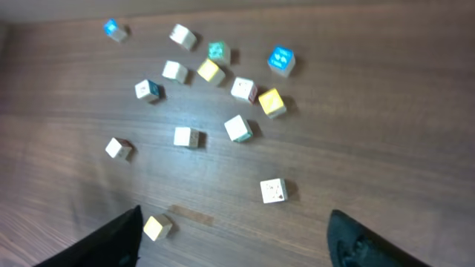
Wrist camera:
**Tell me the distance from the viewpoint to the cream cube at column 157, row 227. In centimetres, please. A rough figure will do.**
39

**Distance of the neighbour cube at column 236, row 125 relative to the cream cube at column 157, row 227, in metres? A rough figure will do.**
0.21

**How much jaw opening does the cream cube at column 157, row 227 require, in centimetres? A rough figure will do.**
4

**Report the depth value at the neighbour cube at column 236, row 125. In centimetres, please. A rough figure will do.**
37

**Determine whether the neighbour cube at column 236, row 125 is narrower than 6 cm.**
yes

